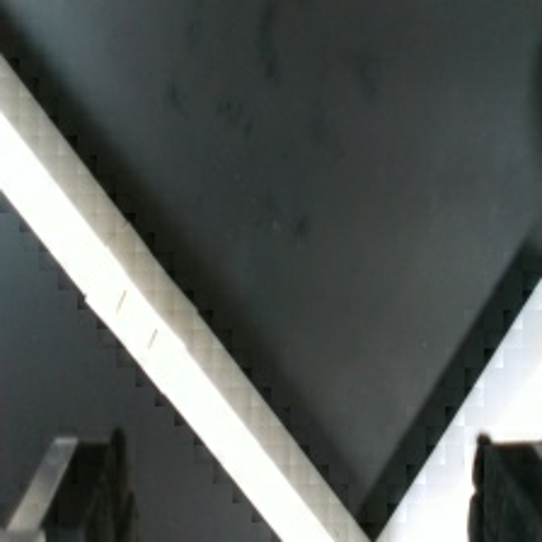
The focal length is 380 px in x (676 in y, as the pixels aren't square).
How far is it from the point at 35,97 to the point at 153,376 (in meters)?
0.112

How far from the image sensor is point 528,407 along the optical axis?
217 mm

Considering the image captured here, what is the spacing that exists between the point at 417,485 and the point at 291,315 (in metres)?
0.105

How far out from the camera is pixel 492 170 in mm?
221

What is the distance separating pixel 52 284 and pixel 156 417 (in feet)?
0.259

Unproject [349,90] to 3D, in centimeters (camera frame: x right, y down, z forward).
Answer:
(4.2, -5.6, 21.4)

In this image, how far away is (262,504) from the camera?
0.227m

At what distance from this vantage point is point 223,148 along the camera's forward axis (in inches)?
8.71

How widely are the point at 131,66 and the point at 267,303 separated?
109 mm

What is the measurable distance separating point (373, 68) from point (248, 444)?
0.138m

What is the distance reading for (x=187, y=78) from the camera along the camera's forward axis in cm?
21.4

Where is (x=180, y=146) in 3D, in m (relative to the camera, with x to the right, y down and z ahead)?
(-0.055, -0.039, 0.221)

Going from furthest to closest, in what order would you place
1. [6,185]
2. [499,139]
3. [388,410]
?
[388,410], [499,139], [6,185]

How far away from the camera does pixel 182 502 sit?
26.5cm

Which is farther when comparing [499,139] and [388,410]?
[388,410]

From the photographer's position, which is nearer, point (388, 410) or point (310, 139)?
point (310, 139)

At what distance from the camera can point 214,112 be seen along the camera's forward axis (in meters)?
0.217

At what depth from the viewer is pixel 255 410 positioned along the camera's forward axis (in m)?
0.232

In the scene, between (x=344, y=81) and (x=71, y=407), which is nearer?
(x=344, y=81)

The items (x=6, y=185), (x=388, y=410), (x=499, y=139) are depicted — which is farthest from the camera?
(x=388, y=410)

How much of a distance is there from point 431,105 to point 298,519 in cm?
15.6

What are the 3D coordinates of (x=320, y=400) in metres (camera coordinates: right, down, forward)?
(0.030, 0.049, 0.250)

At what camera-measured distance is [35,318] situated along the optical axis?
0.241m
